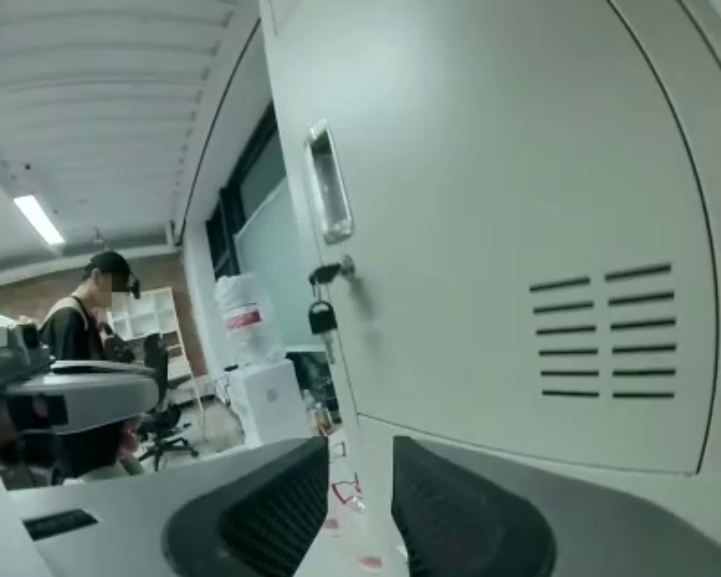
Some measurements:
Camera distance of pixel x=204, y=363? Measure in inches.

153.4 inches from the camera.

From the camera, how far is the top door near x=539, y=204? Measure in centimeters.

Depth: 11.7 centimeters.

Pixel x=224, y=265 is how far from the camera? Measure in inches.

Pixel x=224, y=265 sits about 124.9 inches away.

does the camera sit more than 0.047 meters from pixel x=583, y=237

Yes.

